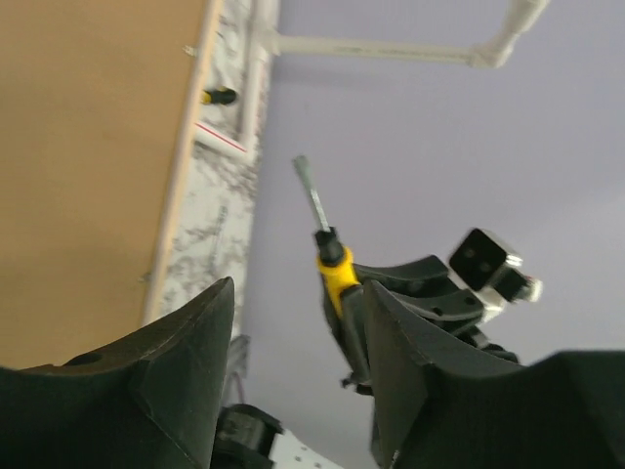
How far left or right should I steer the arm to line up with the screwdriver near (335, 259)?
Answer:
1.7 cm right
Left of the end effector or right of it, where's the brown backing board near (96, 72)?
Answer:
left
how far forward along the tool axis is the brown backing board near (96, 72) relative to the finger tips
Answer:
18.6 cm
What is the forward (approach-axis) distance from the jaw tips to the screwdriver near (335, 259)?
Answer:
3.4 cm
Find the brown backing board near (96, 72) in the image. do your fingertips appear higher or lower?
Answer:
lower
